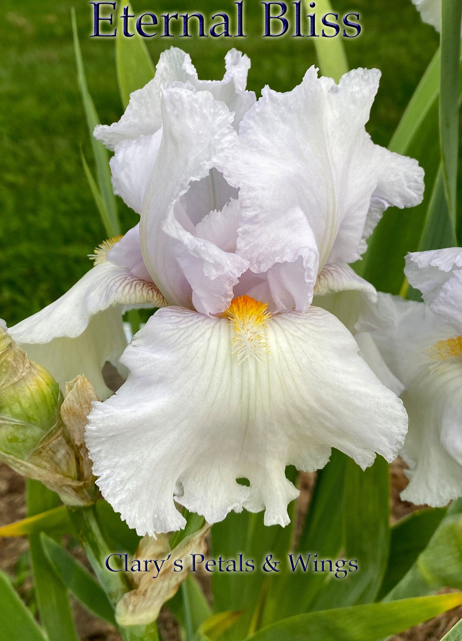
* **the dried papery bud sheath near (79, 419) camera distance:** 34.3 cm
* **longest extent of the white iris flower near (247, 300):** 15.9 cm
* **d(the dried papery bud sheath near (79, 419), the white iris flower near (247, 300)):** 7.4 cm
